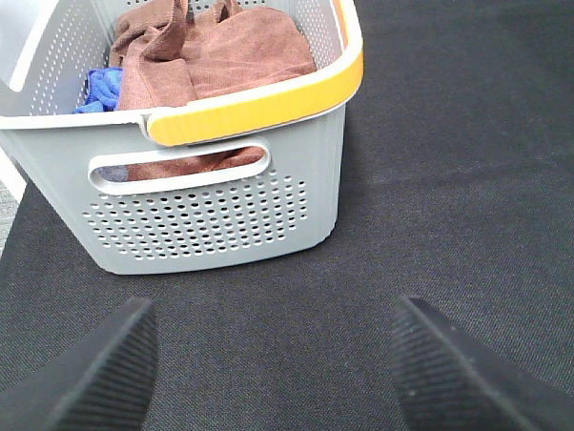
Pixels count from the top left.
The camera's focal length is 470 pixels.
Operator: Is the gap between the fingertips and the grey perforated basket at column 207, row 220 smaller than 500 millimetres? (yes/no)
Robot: Yes.
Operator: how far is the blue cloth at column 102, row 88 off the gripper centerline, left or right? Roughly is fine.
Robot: Best guess: 17 centimetres to the left.
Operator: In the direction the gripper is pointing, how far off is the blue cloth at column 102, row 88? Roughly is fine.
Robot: 40 centimetres from the fingertips.
